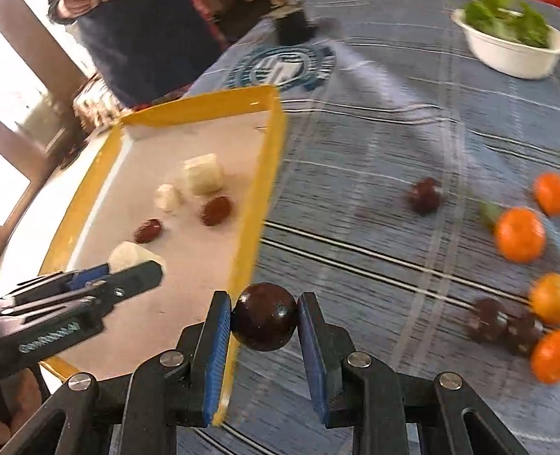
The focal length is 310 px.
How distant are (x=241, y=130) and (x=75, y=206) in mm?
216

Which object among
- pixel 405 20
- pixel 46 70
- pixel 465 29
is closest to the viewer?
pixel 465 29

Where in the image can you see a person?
[126, 1]

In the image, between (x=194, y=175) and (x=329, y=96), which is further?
(x=329, y=96)

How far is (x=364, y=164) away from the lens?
0.258 metres

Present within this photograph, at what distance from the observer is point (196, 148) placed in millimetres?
337

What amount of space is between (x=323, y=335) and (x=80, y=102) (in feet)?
8.749

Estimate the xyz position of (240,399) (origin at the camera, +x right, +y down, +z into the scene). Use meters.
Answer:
(-0.026, 0.120, 0.188)

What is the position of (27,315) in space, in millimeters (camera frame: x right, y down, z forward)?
(-124, 45, 109)

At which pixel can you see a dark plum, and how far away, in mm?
(264,314), 111 mm

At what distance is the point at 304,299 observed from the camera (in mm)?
114

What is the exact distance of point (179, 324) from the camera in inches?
9.02

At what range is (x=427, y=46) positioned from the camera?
1.033 feet

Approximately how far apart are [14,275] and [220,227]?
256.7 cm

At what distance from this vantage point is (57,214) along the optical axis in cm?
188.4

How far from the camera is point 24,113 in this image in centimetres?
200.2

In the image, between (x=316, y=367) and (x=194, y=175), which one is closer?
(x=316, y=367)

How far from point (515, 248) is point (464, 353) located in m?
0.076

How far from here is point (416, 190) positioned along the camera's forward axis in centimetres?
21.0
